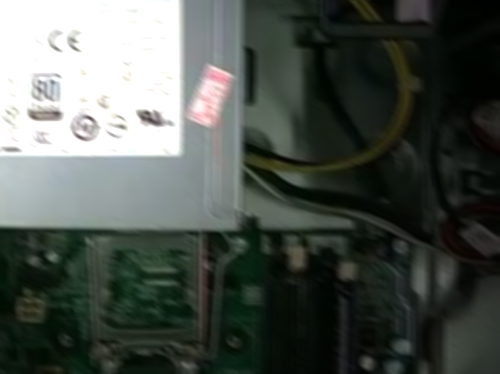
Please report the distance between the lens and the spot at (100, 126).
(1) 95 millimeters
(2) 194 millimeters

(2)

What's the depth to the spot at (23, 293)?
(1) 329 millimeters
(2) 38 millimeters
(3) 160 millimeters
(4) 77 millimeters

(1)

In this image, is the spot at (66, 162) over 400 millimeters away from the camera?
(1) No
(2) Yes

(1)

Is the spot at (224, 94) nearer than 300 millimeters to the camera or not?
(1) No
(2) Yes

(2)

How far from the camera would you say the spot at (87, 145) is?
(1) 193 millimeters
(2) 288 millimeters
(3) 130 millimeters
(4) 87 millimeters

(1)

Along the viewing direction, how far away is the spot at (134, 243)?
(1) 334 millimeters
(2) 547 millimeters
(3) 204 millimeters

(1)

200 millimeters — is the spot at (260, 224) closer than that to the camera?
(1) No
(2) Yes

(1)

